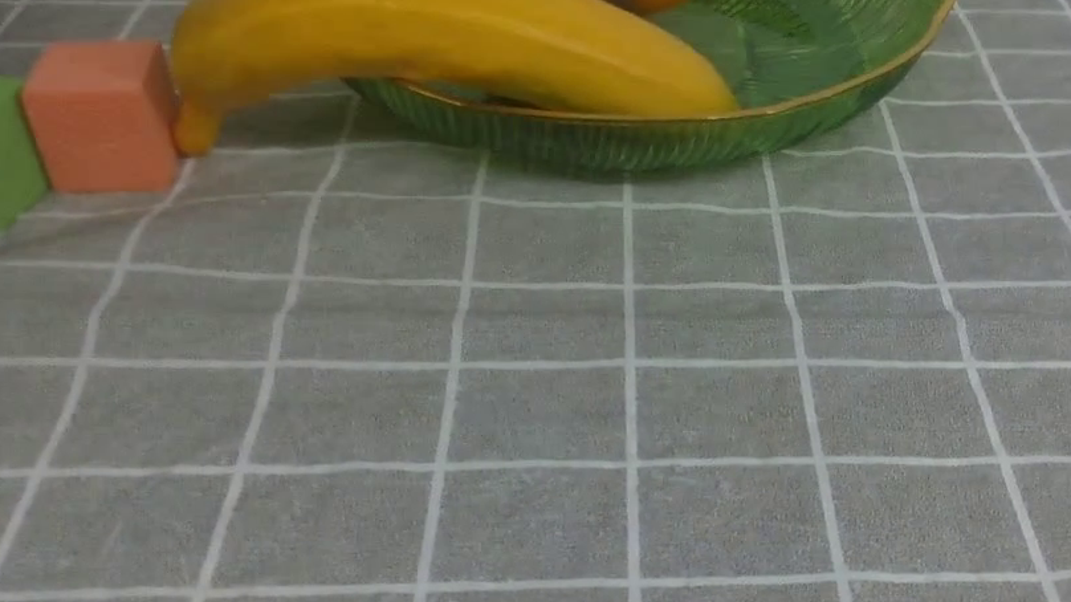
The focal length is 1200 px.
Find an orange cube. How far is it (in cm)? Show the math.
Location: (97, 86)
Edge pixels: (98, 41), (101, 192)
Apparent span = sqrt((101 - 98)**2 + (192 - 41)**2) = 151 px
Physical span ~ 4.7 cm
Distance from the camera = focal length * physical span / apparent span = 1200 * 4.7 / 151 = 37.4 cm
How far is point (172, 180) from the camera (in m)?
0.393
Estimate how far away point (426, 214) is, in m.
0.383
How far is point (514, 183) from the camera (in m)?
0.399
